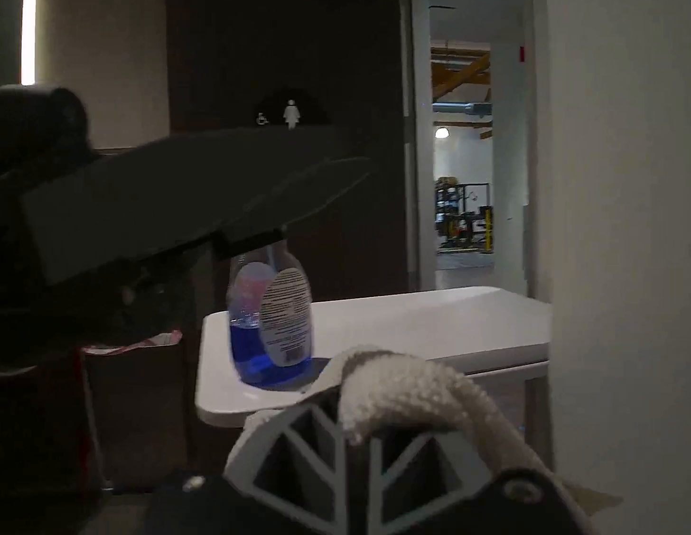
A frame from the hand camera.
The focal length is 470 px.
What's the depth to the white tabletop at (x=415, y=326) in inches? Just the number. 29.8
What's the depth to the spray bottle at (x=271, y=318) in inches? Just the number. 21.7
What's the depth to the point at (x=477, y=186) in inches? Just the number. 183.2
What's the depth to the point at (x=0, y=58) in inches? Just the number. 67.6
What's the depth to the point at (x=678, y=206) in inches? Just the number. 14.9
